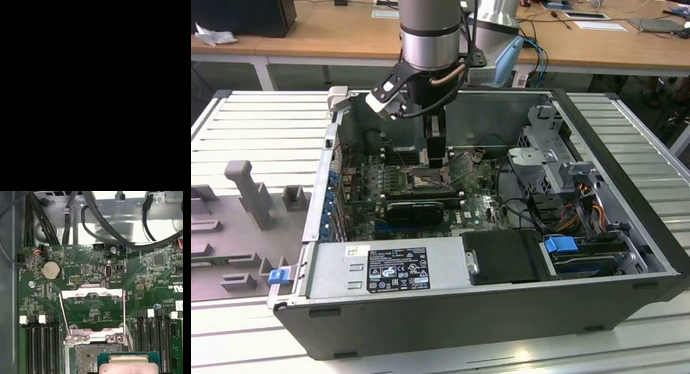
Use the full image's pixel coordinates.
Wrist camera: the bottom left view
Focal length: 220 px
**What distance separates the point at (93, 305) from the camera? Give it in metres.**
0.246

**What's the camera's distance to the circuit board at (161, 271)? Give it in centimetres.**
24.2

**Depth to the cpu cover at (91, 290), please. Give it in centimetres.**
24.8

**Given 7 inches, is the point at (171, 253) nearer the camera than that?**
No

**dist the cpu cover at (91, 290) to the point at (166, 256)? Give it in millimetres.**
94

